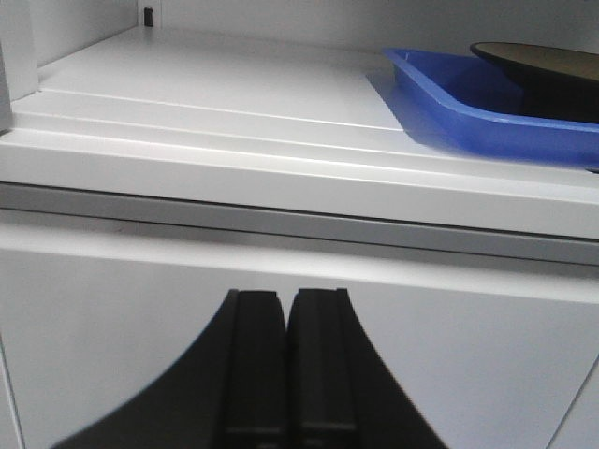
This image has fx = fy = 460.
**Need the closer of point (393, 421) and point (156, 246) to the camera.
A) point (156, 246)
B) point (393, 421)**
B)

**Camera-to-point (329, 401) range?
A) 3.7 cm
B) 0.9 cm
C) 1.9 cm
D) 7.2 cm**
D)

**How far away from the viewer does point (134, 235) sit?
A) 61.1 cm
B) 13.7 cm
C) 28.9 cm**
C)

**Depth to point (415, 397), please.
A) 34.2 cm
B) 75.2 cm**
A)

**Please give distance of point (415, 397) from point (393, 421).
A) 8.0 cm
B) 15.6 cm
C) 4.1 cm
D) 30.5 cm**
D)

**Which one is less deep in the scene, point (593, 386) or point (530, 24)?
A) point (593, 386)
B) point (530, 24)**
A)

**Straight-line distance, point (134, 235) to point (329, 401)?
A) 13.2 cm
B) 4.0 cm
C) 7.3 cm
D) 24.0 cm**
D)

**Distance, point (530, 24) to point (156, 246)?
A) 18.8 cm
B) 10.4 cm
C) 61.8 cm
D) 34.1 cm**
C)

